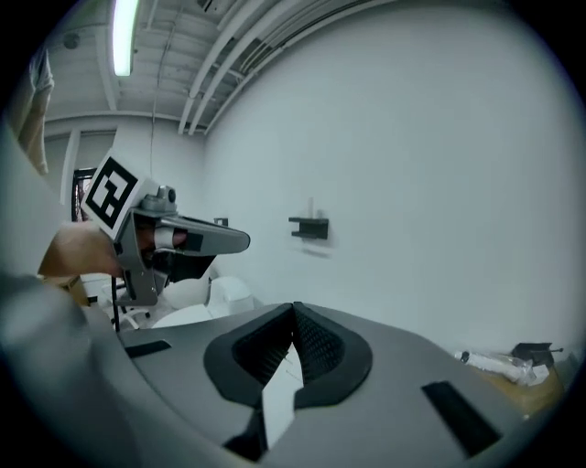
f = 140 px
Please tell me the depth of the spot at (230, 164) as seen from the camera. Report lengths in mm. The range from the camera to the spot at (230, 164) is 1243 mm.
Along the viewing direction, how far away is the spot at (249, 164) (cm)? Relative to the camera, the spot at (249, 164) sits at a depth of 101.0 cm.
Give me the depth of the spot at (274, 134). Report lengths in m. Along the camera's viewing axis, the spot at (274, 134) is 0.799 m out.
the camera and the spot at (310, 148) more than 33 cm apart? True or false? true
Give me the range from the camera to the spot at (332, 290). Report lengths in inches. In camera coordinates, the spot at (332, 290) has a depth of 25.2 in.
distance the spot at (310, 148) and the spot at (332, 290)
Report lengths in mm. The Euclidean distance from the spot at (310, 148) to the spot at (332, 290) measures 723 mm.
